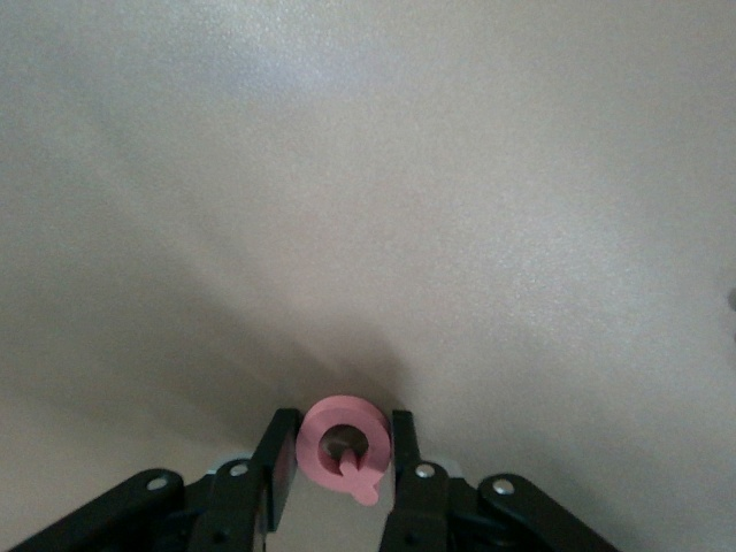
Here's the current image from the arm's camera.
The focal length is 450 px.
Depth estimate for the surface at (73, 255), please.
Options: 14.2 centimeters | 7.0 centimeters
14.2 centimeters
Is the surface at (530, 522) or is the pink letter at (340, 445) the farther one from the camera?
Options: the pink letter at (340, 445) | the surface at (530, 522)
the pink letter at (340, 445)
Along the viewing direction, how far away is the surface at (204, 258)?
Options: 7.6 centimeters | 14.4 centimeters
14.4 centimeters
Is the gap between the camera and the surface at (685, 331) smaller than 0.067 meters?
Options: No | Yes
No
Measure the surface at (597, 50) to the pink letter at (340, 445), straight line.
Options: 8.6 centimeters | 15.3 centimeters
15.3 centimeters
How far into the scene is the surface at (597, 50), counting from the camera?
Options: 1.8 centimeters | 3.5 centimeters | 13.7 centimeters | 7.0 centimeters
13.7 centimeters
